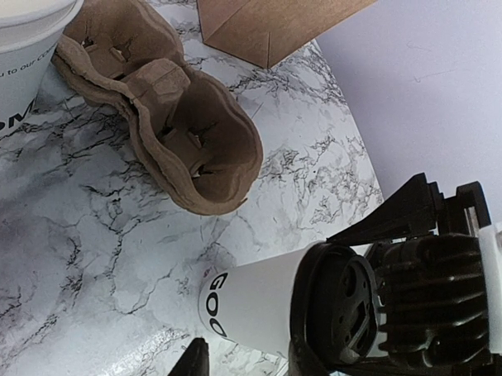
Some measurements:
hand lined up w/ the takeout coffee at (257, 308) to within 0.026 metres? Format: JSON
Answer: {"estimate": false}
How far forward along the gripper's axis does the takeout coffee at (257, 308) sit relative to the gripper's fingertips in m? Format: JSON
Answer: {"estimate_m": 0.061}
